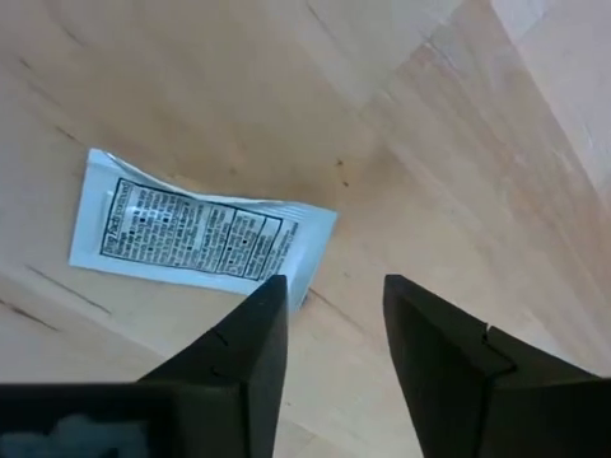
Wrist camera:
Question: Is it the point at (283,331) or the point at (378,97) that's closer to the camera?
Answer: the point at (283,331)

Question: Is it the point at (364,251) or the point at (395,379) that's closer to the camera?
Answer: the point at (364,251)

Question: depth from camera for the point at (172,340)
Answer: Maybe 12.6 centimeters.

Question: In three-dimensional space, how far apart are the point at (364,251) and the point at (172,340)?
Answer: That's roughly 6.5 centimeters.

